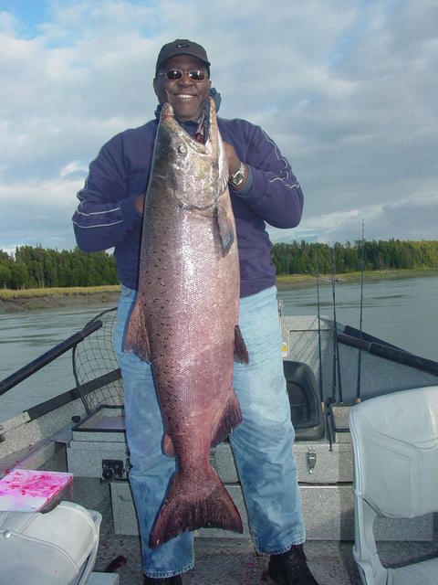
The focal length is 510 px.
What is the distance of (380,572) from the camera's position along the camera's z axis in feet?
6.93

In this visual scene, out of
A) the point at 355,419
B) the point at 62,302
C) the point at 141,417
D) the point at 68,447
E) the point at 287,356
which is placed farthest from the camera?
the point at 62,302

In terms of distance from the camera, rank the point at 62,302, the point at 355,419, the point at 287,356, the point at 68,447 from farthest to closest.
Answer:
the point at 62,302 → the point at 287,356 → the point at 68,447 → the point at 355,419

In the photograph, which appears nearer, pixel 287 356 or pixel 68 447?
pixel 68 447

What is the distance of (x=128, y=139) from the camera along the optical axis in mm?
2742

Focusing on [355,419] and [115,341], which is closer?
[355,419]

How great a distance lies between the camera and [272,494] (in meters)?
2.73

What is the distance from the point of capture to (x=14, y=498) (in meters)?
2.05

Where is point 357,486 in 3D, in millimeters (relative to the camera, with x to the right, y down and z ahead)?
(557, 781, 2049)

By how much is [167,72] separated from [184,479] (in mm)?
2033

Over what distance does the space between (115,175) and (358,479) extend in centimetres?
191

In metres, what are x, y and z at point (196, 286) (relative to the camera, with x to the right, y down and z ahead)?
(-0.10, -0.03, 2.38)

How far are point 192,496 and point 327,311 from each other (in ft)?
67.7

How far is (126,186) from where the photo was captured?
110 inches

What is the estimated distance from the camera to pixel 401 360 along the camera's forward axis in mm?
4402

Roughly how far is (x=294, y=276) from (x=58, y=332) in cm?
2771

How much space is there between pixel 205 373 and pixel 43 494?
0.87 meters

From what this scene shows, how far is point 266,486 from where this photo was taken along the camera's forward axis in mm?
2725

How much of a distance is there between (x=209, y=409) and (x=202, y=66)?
1738mm

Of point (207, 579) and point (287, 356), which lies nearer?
point (207, 579)

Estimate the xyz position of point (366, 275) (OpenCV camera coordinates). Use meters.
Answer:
(16.17, -1.85, 55.81)

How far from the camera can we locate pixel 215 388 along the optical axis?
8.16 ft

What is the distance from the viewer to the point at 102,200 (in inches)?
107
